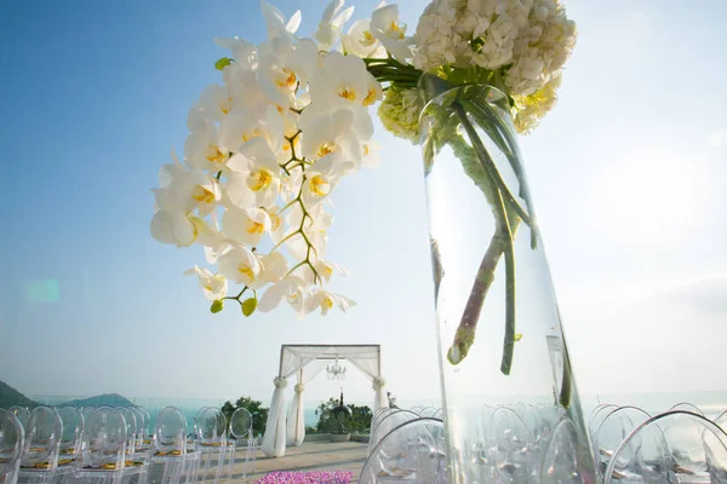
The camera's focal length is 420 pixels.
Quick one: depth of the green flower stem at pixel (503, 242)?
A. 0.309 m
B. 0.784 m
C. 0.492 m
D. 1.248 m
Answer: C
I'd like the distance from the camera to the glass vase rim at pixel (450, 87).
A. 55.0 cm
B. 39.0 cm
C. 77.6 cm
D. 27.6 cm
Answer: A
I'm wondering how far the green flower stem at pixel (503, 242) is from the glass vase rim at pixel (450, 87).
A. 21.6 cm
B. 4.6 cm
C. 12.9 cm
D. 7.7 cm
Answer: A
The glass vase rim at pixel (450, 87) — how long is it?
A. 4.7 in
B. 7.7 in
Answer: A
